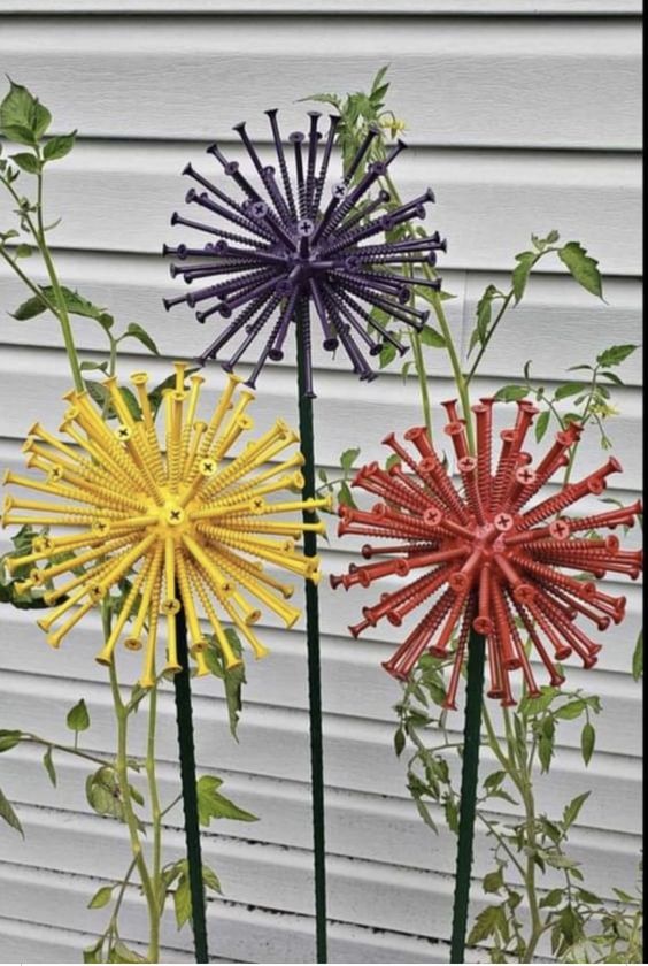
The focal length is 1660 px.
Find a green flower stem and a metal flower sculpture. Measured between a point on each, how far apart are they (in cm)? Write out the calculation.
Green flower stem: pixel (56, 291), depth ≈ 111.4 cm
Metal flower sculpture: pixel (305, 253), depth ≈ 100.9 cm
Gap across the image ≈ 16.8 cm
Depth gap = 111.4 − 100.9 = 10.5 cm
Total distance = √(gap across the image² + depth gap²) = √(16.8² + 10.5²) = 19.8 cm
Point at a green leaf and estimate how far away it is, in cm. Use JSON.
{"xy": [182, 902], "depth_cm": 128.3}
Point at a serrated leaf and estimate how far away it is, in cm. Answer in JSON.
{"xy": [217, 803], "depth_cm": 122.4}
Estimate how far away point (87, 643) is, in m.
1.584
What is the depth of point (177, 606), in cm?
96.3
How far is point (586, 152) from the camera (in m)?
1.319
